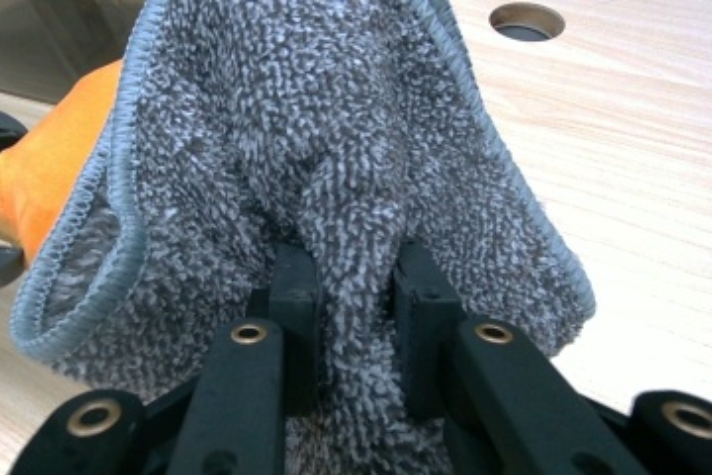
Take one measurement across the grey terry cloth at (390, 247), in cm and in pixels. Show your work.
True size ≈ 12.2 cm
Opposite edges: (108, 124), (577, 329)
Size in the image = √((577 - 108)² + (329 - 124)²) = 512 px
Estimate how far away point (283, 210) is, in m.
0.094
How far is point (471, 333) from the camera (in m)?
0.072
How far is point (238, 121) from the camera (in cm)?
9.2
